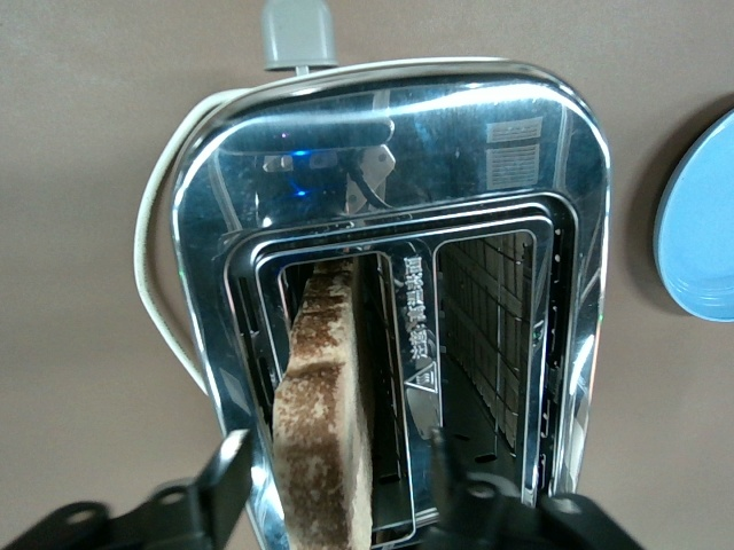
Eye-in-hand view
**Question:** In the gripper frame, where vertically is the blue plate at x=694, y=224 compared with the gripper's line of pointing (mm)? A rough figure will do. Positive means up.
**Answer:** 91

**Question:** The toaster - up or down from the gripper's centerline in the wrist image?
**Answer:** up

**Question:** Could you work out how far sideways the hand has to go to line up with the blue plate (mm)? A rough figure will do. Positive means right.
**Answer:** 283

